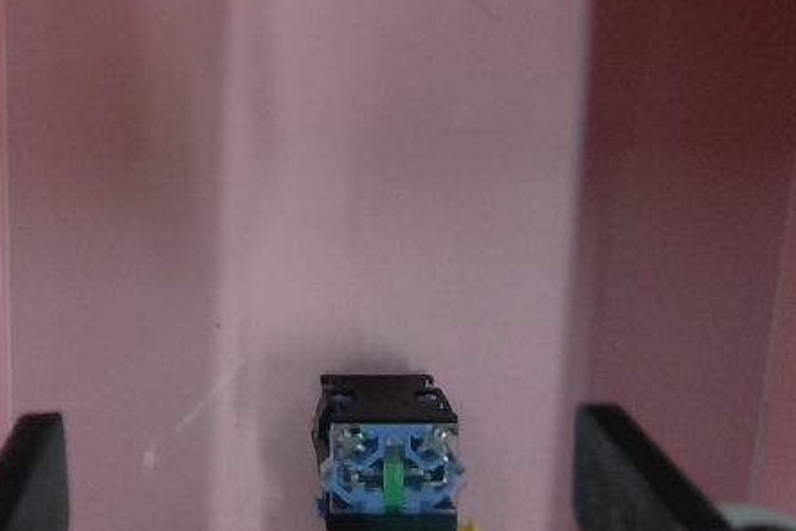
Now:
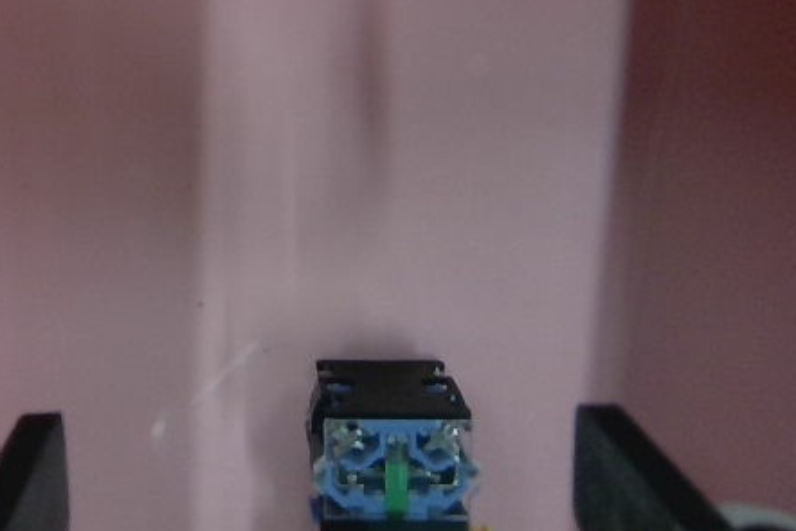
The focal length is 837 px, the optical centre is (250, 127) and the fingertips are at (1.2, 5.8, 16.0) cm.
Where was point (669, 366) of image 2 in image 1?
[630, 377]
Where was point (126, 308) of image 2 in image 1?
[152, 329]
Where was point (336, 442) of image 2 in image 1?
[341, 445]
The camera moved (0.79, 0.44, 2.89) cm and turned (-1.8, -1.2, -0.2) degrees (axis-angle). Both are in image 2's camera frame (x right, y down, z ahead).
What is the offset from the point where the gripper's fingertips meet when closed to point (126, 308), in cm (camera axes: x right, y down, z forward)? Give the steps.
Same point in image 1: (152, 329)
Lens distortion: small
Corrected for the turn = (152, 329) rotated by (1.8, 1.2, 0.2) degrees = (170, 301)
Parallax in x = 170 - 126 = 44 px
Pixels from centre = 170 - 250 = -80 px
Depth = (focal length * move right - pixels from centre * move ahead) / parallax = (837 * 0.79 - (-80) * 2.89) / 44 = (661.23 - (-231.2)) / 44 = 892.43 / 44 = 20.3 cm
Right of the camera = (x - centre x) * depth / focal length = (126 - 250) * 20.3 / 837 = -3.0 cm
Down from the camera = (y - centre y) * depth / focal length = (308 - 127) * 20.3 / 837 = 4.4 cm
Offset = (right, down, depth) - fingertips = (-3.0, 4.4, 20.3) - (1.2, 5.8, 16.0) = (-4.2, -1.4, 4.3) cm
Would the fingertips close on that exact spot? no
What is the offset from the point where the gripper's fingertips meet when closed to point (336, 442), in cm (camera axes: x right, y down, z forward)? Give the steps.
Same point in image 1: (341, 445)
Lens distortion: small
Corrected for the turn = (341, 445) rotated by (1.8, 1.2, 0.2) degrees = (357, 416)
Parallax in y = 416 - 442 = -26 px
Pixels from centre = 416 - 127 = 289 px
Depth = (focal length * move down - pixels from centre * move ahead) / parallax = (837 * 0.44 - 289 * 2.89) / (-26) = (368.28 - 835.21) / (-26) = -466.93 / (-26) = 18.0 cm
Right of the camera = (x - centre x) * depth / focal length = (336 - 250) * 18.0 / 837 = 1.8 cm
Down from the camera = (y - centre y) * depth / focal length = (442 - 127) * 18.0 / 837 = 6.8 cm
Offset = (right, down, depth) - fingertips = (1.8, 6.8, 18.0) - (1.2, 5.8, 16.0) = (0.6, 1.0, 2.0) cm
Would the fingertips close on that exact spot? no
